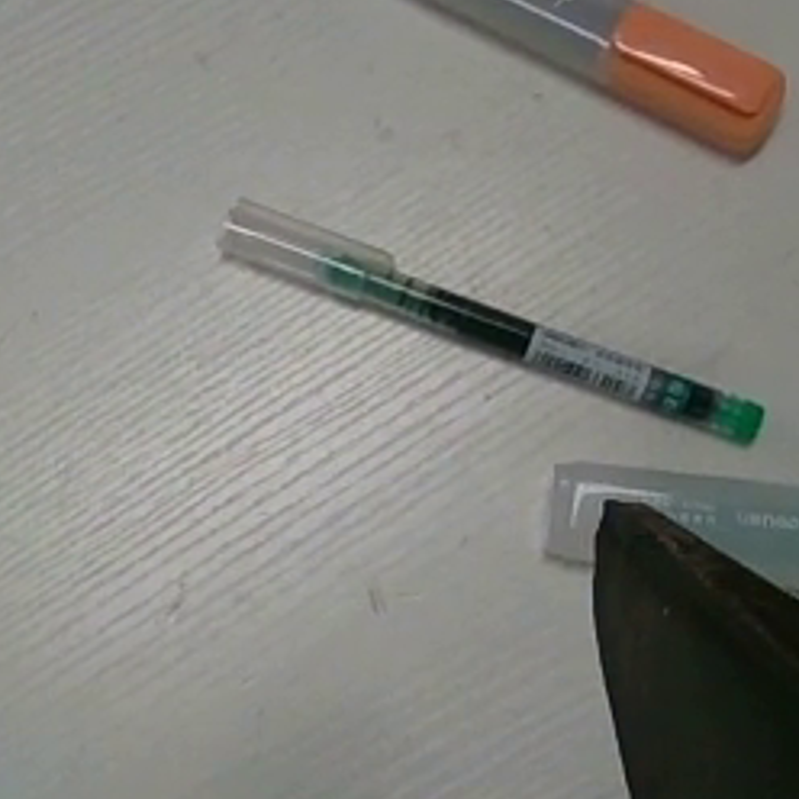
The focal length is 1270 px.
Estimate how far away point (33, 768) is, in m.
0.30
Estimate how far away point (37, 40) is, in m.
0.35
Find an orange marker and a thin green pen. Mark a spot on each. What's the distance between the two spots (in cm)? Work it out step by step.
Orange marker: at (671, 69), depth ≈ 31.8 cm
Thin green pen: at (262, 236), depth ≈ 33.0 cm
Difference across the image ≈ 11.1 cm
Depth difference = 33.0 - 31.8 = 1.2 cm
Distance = sqrt(difference across the image^2 + depth difference^2) = sqrt(11.1^2 + 1.2^2) = 11.2 cm
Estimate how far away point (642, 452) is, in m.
0.31
